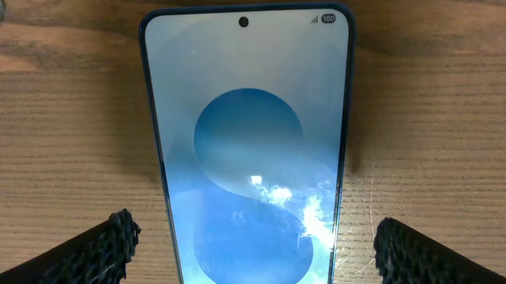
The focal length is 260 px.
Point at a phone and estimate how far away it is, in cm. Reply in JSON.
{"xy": [248, 64], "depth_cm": 9.1}
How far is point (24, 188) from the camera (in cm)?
12.3
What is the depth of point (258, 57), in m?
0.090
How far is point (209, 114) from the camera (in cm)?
9.8
